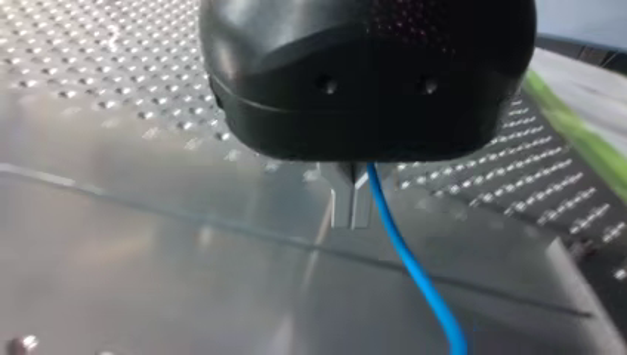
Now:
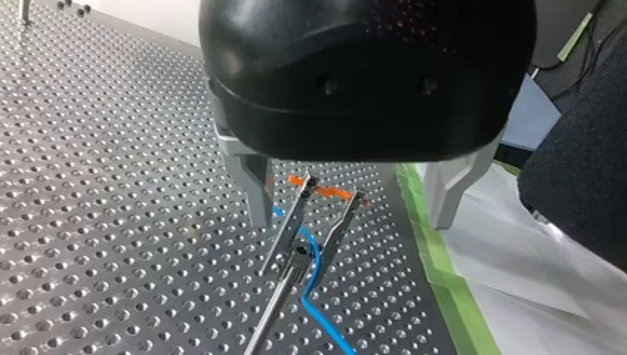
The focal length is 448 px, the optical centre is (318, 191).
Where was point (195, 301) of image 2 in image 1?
hidden
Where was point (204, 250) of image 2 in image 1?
hidden
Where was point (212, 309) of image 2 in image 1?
hidden
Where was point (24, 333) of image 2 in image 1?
[127, 90]
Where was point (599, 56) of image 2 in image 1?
out of view
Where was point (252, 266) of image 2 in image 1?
hidden
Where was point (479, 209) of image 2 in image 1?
[604, 98]
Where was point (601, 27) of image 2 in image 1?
out of view
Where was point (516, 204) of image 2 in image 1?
out of view
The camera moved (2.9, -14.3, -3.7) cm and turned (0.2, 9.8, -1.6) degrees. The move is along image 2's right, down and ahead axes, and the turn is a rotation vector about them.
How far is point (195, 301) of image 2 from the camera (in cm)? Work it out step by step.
Match in image 1: hidden, so can't triangulate
Estimated depth ≈ 33.3 cm
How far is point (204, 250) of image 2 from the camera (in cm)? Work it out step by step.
Match in image 1: hidden, so can't triangulate
Estimated depth ≈ 38.2 cm
